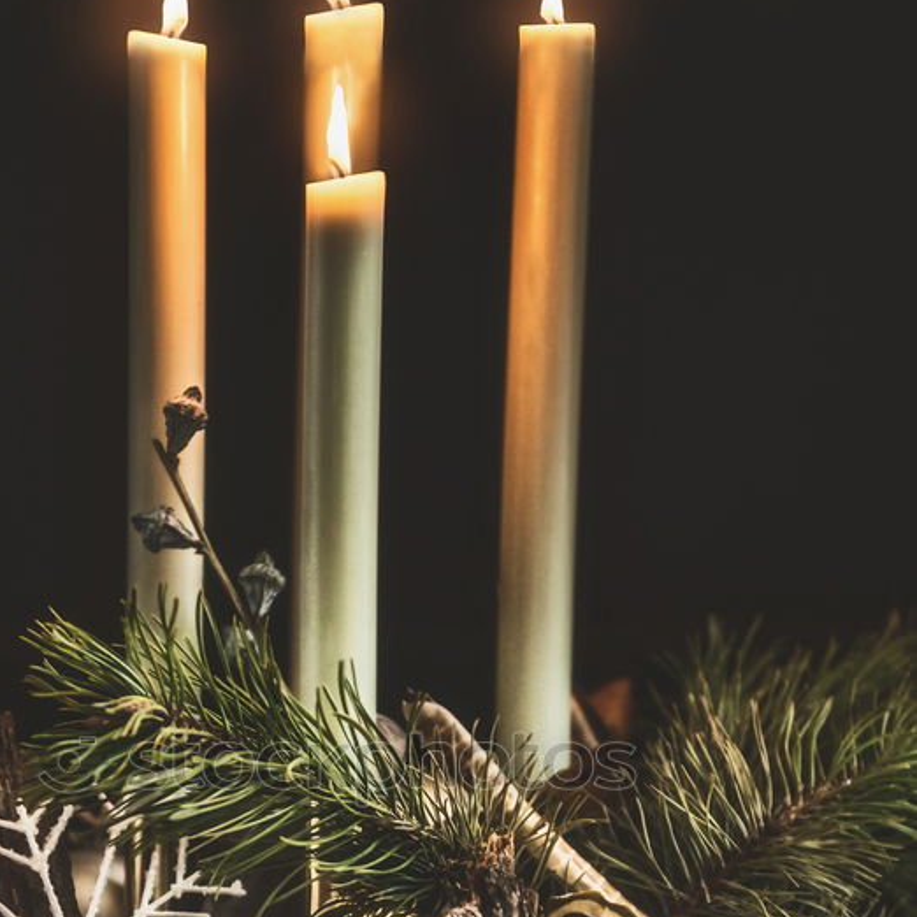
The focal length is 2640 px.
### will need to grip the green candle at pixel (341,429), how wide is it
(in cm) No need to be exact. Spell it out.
Two centimetres.

